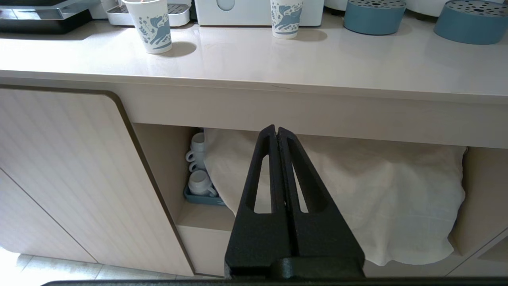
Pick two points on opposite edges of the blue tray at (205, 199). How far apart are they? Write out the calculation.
Physical size ≈ 12.7 cm
Edge pixels: (183, 192), (222, 205)
Size in pixels = √((222 − 183)² + (205 − 192)²) = 41 px
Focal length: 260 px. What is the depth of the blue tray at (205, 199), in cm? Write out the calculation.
Distance = focal length × physical size ÷ size in pixels = 260 × 12.7 ÷ 41 = 80.5 cm
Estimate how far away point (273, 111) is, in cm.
43.7
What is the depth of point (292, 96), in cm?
41.2
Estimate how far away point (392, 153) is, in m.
0.667
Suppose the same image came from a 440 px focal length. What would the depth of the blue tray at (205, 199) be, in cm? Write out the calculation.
Distance = focal length × physical size ÷ size in pixels = 440 × 12.7 ÷ 41 = 136.3 cm
